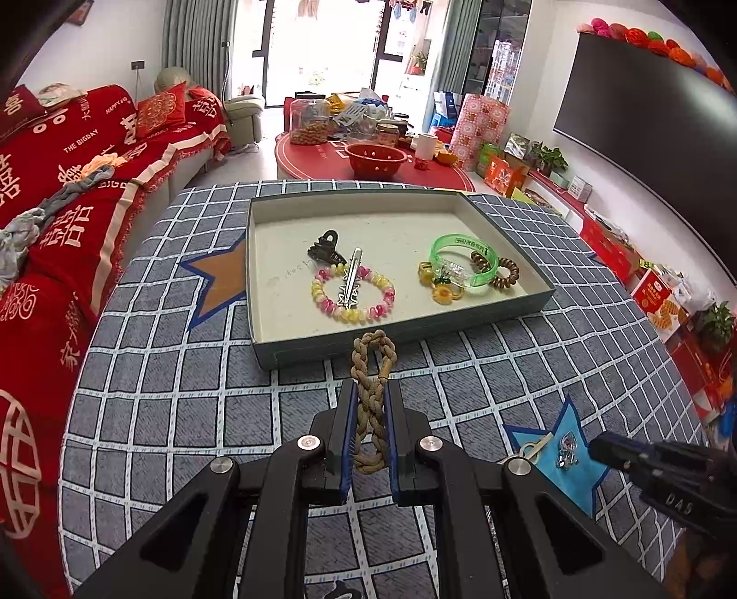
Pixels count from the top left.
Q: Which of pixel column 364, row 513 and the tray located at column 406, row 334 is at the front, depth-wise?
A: pixel column 364, row 513
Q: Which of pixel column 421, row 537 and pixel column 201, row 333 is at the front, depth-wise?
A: pixel column 421, row 537
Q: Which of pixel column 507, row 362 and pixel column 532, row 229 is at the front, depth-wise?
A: pixel column 507, row 362
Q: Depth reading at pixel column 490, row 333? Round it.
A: approximately 25cm
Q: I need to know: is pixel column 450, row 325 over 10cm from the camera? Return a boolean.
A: true
